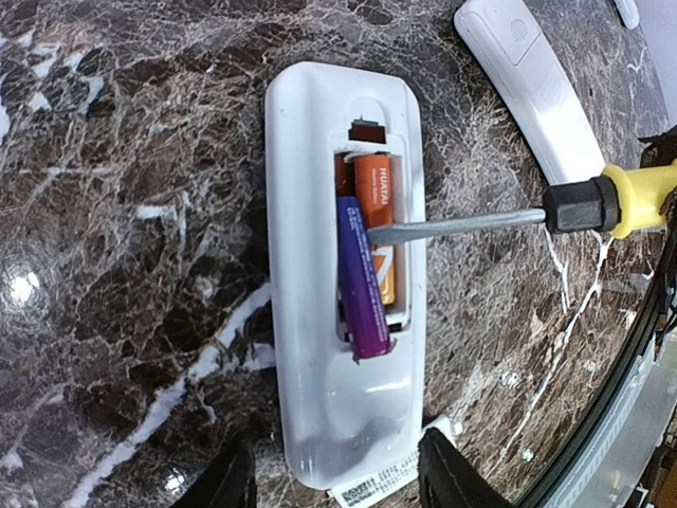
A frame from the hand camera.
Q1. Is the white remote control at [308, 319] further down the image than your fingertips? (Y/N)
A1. N.

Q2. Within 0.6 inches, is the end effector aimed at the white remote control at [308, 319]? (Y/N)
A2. N

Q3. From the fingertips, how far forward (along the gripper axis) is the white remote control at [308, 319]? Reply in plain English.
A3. 0.6 inches from the fingertips.

